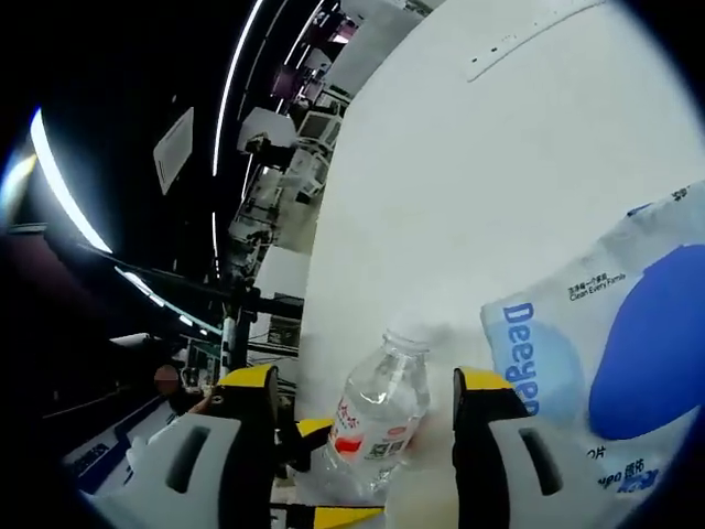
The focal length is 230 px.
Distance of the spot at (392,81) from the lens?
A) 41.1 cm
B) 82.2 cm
A
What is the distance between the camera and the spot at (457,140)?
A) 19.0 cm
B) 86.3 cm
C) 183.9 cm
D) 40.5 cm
A
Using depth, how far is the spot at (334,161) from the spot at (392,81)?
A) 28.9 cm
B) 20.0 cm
A
